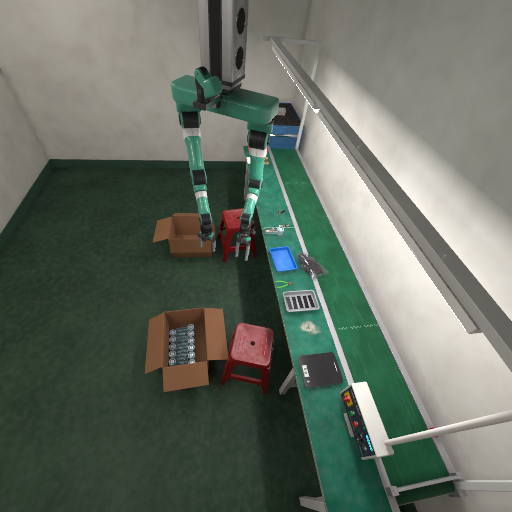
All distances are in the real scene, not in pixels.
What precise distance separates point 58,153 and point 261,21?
3.002 m

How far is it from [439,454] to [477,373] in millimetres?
448

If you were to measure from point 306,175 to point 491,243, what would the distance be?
188.2 cm

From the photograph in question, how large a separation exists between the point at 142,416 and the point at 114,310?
941mm

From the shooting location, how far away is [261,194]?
8.037 ft

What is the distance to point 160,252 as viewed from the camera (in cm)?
284.4

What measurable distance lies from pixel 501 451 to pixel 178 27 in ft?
13.167

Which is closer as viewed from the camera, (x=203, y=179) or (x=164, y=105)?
(x=203, y=179)

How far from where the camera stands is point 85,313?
2.318m

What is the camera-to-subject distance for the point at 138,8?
8.439ft

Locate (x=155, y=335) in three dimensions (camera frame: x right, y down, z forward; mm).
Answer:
(-774, 612, 2023)

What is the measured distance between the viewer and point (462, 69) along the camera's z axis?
3.883ft

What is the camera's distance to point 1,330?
2.155 meters

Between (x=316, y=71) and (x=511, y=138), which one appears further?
(x=316, y=71)

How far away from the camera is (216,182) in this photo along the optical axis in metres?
3.770

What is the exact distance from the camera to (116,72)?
9.618 feet

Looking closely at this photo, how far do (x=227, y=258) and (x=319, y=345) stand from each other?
157.8cm

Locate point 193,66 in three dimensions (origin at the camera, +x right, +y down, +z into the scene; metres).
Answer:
(-0.712, -2.158, 2.993)

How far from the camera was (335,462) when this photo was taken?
1.199 meters

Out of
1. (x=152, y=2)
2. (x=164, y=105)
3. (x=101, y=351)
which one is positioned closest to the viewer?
(x=101, y=351)

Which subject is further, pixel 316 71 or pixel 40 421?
pixel 316 71

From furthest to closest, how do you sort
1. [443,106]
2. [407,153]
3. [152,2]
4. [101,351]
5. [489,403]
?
[152,2] > [101,351] > [407,153] > [443,106] > [489,403]

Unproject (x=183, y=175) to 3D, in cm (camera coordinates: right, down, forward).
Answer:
(-104.9, -116.4, 380.2)
